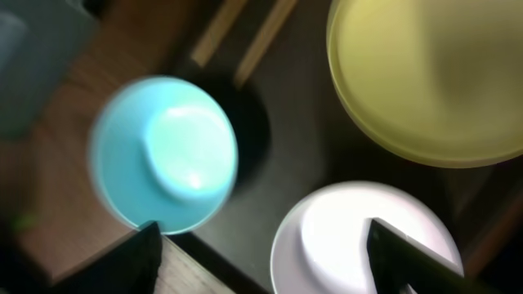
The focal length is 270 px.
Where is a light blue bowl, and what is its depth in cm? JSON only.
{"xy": [164, 150], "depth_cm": 25.0}
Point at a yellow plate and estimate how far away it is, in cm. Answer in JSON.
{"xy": [426, 54], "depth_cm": 21.6}
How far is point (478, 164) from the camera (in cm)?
19.8
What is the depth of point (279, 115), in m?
0.236
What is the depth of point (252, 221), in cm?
23.8
